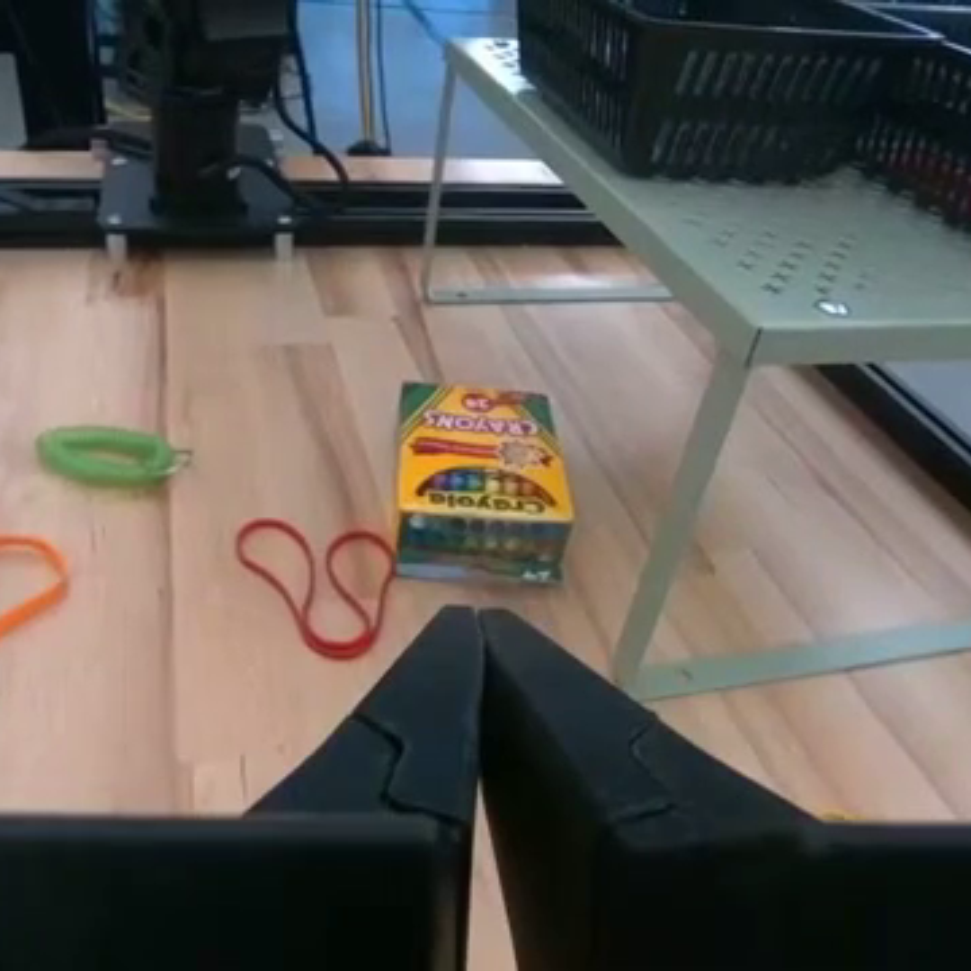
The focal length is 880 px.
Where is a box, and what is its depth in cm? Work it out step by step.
Position in the image: (481, 481)
Edges: (397, 480), (567, 485)
Span in pixels = √((567 − 397)² + (485 − 480)²) = 170 px
Real span ≈ 7.4 cm
Depth = focal length × real span / span in pixels = 880 × 7.4 / 170 = 38.3 cm
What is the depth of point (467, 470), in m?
0.379
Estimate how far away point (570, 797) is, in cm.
6.4
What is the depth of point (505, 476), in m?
0.379
